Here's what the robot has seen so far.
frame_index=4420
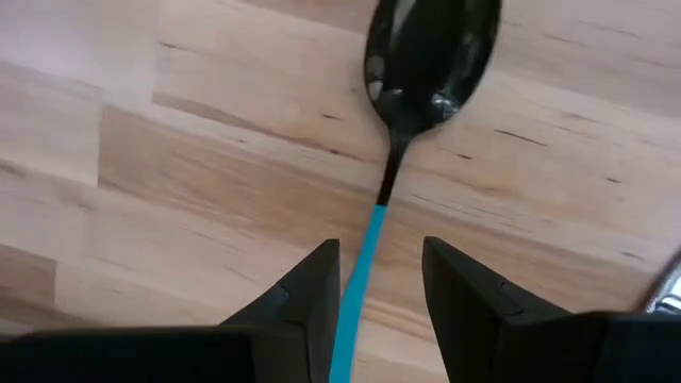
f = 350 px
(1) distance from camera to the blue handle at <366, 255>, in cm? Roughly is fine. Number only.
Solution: 15
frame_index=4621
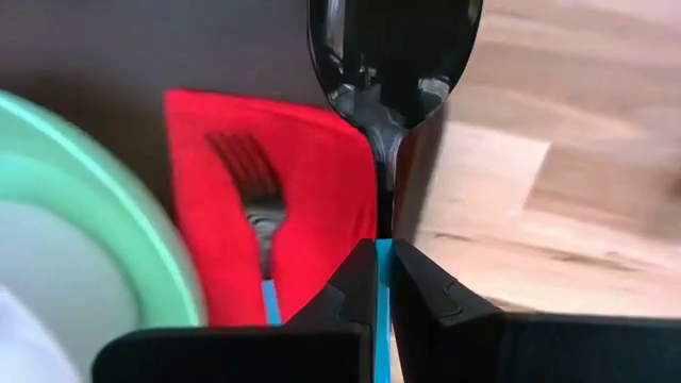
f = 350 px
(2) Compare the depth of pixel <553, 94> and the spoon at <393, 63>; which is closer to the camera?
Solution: spoon at <393, 63>
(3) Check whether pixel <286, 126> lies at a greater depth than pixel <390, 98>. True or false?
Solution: True
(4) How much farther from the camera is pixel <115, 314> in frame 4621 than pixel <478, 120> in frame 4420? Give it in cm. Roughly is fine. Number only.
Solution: 7
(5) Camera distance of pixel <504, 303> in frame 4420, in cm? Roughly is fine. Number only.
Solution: 6
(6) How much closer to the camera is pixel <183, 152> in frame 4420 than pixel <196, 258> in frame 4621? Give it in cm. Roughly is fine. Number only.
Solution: 6
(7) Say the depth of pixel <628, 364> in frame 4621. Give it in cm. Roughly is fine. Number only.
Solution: 4
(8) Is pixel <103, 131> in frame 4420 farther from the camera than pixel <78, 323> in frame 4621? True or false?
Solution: False
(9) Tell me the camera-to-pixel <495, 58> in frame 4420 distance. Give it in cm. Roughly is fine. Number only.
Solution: 13
